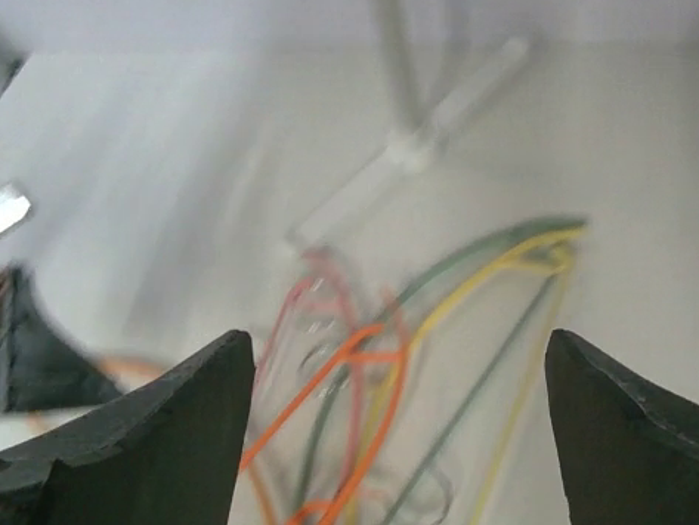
(1) Between point x=191, y=302 and point x=546, y=265, how far is it? I need it in millimeters. Digits only.
Solution: 352
(2) Between point x=686, y=394 and point x=219, y=6, how far is it? I need it in millimeters. Digits only.
Solution: 696
(3) Between point x=61, y=181 and point x=55, y=96, how far is it? I need it in millimeters. Digits only.
Solution: 166
(4) Say which is nearer to the lens: point x=546, y=265 or point x=55, y=96.
Solution: point x=546, y=265
(5) From the viewpoint of this shot, is point x=61, y=181 under 300 millimetres away?
Solution: no
(6) Estimate how far from the lens point x=191, y=302 is. I need it in millimeters. Digits only.
Solution: 661
(7) I want to know how far point x=430, y=500 is from the camera. I need it in millimeters. Digits only.
Solution: 496
